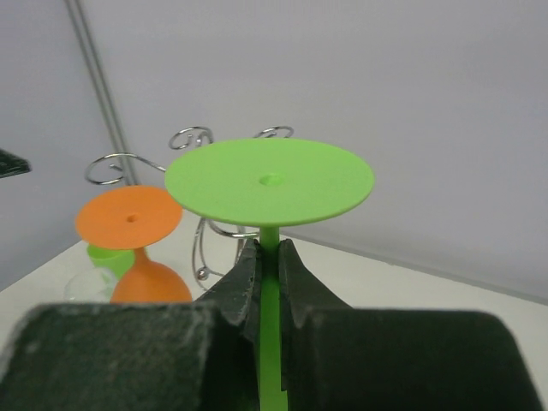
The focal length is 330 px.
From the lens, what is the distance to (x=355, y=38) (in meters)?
0.530

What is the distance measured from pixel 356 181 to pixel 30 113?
0.859 meters

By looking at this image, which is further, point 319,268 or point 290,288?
point 319,268

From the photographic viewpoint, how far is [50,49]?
0.736 meters

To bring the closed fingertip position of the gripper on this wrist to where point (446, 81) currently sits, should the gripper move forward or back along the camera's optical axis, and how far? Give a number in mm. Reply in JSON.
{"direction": "forward", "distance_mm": 351}

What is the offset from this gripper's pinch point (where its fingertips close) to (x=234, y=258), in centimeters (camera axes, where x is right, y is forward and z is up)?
(-8.7, 57.1, -9.1)

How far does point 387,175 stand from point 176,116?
1.651 feet

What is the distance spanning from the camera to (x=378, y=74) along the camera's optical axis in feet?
1.774

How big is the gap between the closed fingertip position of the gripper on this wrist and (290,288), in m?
0.060

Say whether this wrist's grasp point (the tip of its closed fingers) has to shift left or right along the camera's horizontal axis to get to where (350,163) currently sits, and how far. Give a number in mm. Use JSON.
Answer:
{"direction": "right", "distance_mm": 30}

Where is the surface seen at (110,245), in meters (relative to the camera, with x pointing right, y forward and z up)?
(-0.112, 0.224, -0.025)

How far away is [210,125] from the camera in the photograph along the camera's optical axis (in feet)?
2.490

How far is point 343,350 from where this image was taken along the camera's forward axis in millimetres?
32

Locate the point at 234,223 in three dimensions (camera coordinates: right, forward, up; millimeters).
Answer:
(-12, 97, -4)

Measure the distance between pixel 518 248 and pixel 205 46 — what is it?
0.692 m

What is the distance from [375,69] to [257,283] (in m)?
0.534

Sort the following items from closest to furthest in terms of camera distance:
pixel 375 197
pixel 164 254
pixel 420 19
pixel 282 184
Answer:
pixel 282 184, pixel 420 19, pixel 375 197, pixel 164 254

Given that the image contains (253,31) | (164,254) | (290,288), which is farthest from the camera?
(164,254)

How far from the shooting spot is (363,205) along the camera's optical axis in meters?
0.678

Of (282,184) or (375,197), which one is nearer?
(282,184)

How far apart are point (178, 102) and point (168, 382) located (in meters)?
0.813

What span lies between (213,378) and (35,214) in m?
0.930

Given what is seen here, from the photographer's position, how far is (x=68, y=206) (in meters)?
0.850

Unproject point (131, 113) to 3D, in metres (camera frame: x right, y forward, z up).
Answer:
(-0.375, 0.863, 0.246)

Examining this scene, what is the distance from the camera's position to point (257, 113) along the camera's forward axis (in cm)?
68.5

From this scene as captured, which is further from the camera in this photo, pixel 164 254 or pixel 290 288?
pixel 164 254

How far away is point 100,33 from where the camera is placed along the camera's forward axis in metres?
0.774
